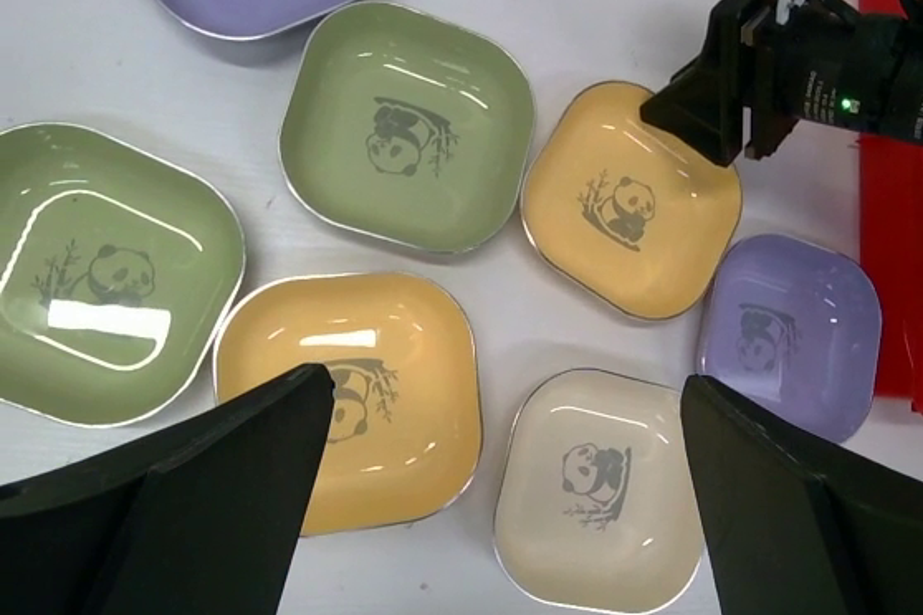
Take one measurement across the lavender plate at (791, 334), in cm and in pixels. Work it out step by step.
Real size ≈ 13.5 cm
Opposite edges: (709, 294), (877, 364)
Size in the image = sqrt((877 - 709)^2 + (364 - 294)^2) = 182 px
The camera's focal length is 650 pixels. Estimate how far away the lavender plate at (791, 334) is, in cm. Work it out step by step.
Depth = focal length * real size / size in the image = 650 * 13.5 / 182 = 48.2 cm
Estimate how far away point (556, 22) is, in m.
0.459
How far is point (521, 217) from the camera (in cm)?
42.9
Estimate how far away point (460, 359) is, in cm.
39.4
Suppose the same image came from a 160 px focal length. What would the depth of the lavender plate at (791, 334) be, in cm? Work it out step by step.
Depth = focal length * real size / size in the image = 160 * 13.5 / 182 = 11.9 cm
